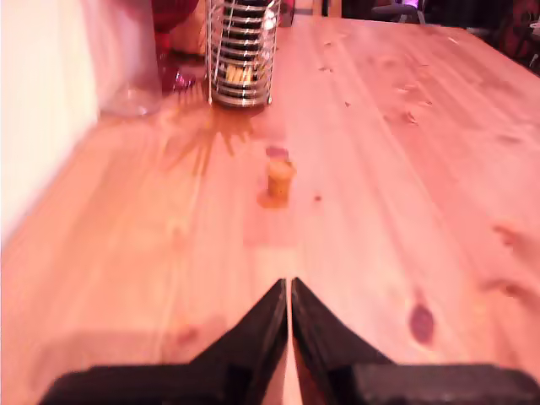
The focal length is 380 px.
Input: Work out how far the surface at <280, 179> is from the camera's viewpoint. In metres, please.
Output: 0.351
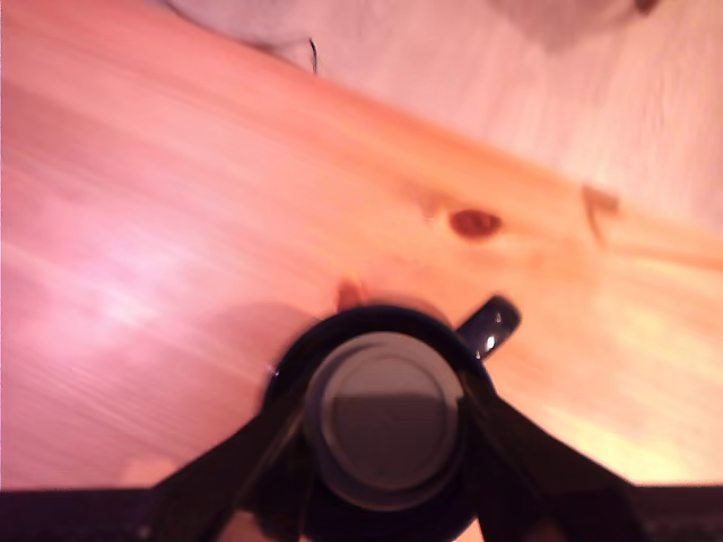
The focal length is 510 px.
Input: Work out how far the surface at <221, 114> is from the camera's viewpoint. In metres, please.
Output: 0.304
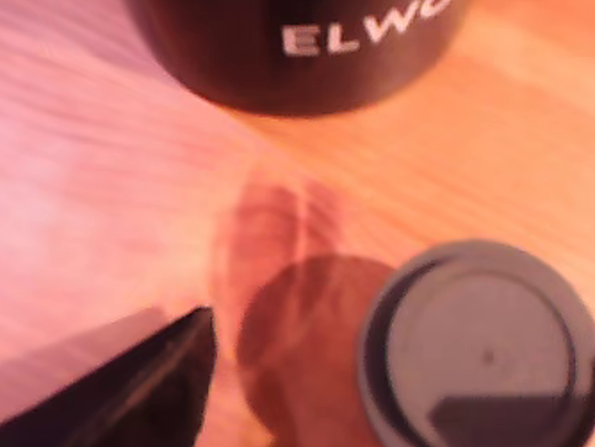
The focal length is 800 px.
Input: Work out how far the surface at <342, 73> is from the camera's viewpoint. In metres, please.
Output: 0.148
